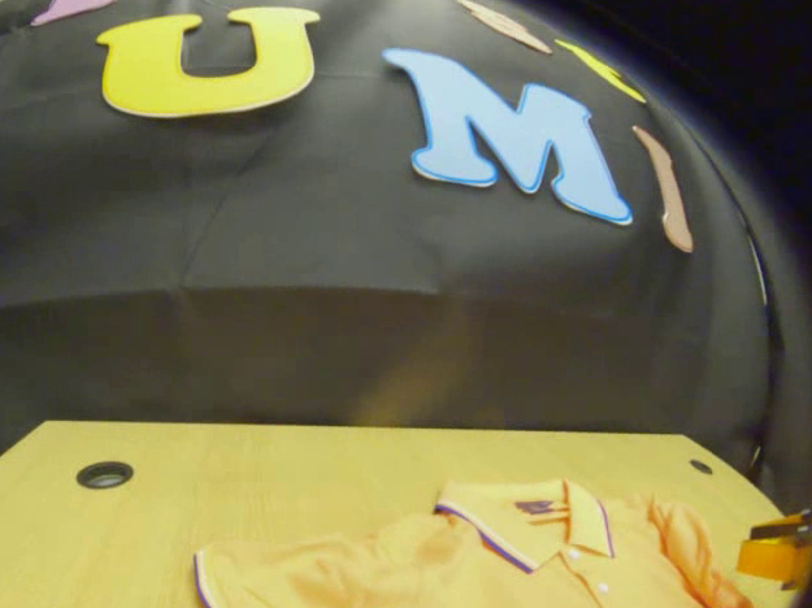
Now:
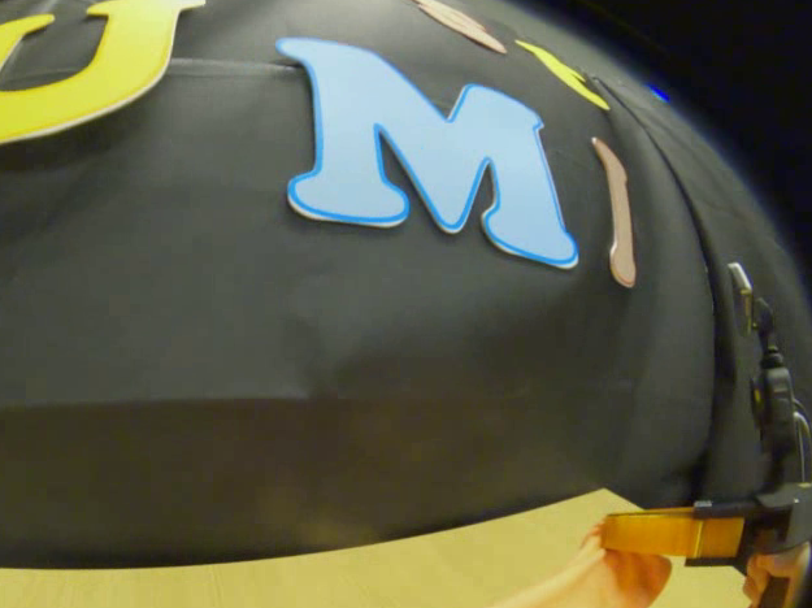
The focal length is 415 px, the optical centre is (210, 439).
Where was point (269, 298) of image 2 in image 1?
[405, 228]
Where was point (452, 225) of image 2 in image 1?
[529, 187]
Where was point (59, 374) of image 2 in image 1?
[260, 269]
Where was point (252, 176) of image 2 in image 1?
[383, 147]
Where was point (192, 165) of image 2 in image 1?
[343, 138]
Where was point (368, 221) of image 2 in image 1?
[469, 182]
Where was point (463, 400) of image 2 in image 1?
[549, 318]
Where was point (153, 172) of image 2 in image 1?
[316, 141]
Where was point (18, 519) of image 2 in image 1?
[213, 381]
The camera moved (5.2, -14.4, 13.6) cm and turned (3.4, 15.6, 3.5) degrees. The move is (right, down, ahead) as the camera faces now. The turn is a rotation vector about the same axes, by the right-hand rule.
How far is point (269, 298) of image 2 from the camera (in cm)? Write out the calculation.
Match in image 1: (405, 228)
Lens distortion: too large to triangulate
Estimated depth ~ 35.5 cm
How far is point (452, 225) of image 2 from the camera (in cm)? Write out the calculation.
Match in image 1: (529, 187)
Lens distortion: too large to triangulate
Estimated depth ~ 35.1 cm
